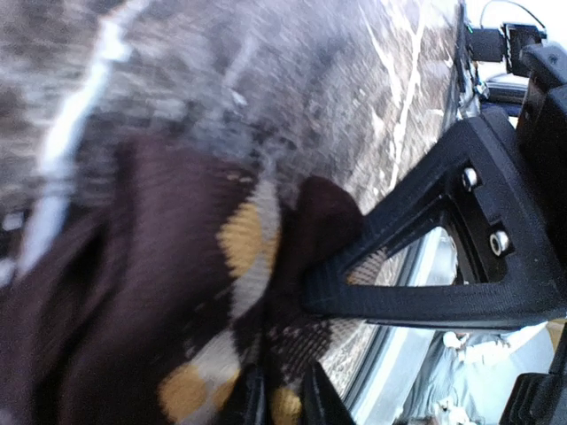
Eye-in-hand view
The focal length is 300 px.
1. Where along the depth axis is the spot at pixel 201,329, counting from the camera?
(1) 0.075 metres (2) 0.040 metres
(1) 0.075 metres
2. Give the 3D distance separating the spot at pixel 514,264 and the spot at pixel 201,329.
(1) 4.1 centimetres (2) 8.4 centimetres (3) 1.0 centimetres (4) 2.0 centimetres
(2) 8.4 centimetres
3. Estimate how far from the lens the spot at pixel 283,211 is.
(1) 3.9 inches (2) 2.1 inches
(1) 3.9 inches
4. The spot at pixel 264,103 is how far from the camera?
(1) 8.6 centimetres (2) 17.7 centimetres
(1) 8.6 centimetres
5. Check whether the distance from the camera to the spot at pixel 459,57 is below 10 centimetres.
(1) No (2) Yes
(1) No
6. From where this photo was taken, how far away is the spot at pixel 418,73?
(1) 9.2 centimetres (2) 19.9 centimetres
(2) 19.9 centimetres
